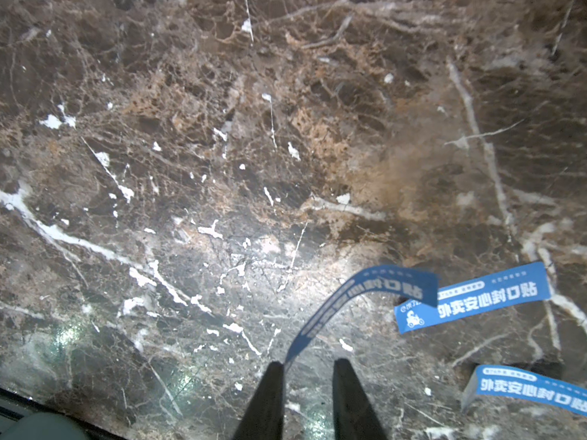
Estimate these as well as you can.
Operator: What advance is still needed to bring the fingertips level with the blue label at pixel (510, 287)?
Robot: 5.0 cm from the fingertips.
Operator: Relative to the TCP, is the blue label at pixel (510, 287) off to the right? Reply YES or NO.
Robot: YES
